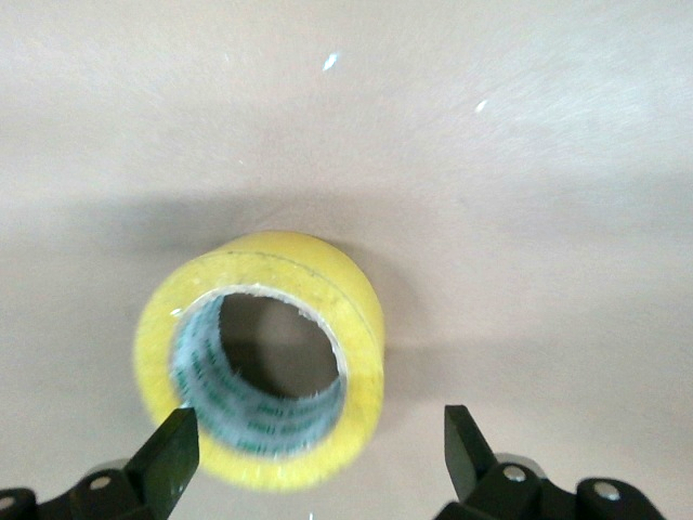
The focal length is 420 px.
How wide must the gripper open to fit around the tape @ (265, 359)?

About 10.9 cm across.

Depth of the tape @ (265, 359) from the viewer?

The tape @ (265, 359) sits about 23.2 cm away.

